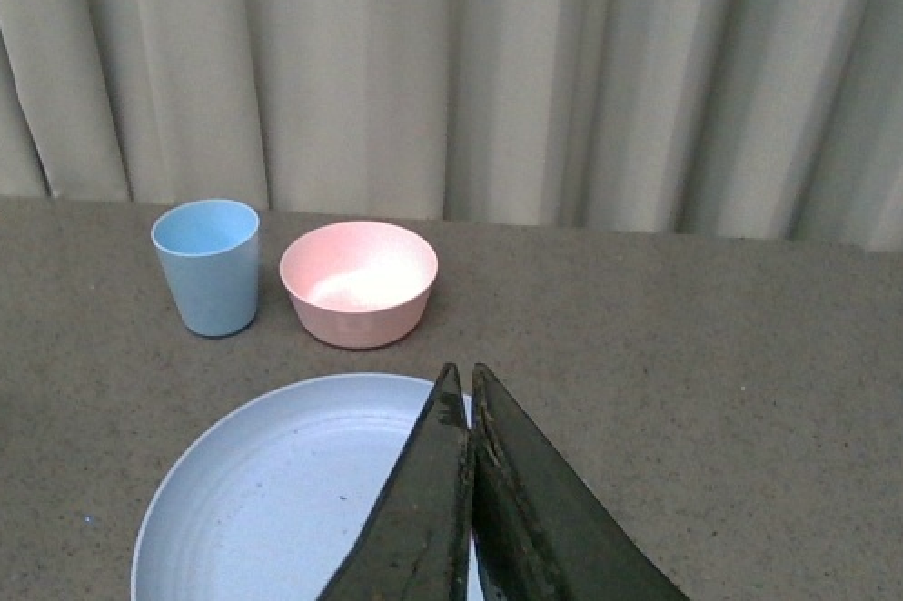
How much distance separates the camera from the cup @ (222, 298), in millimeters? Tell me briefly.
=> The z-distance from the camera to the cup @ (222, 298) is 530 millimeters.
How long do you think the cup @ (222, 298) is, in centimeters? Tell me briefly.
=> The longest visible dimension of the cup @ (222, 298) is 10.5 centimeters.
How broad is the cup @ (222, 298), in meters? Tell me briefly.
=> The width of the cup @ (222, 298) is 0.067 meters.
